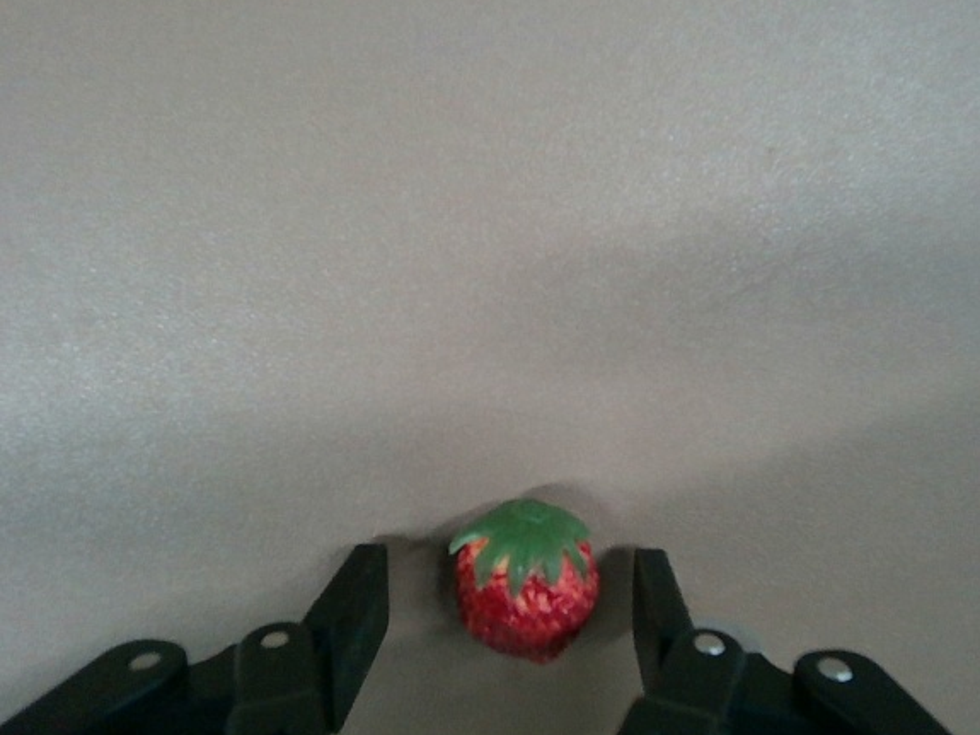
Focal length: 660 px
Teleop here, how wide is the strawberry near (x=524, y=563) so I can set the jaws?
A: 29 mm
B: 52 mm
A: 29 mm
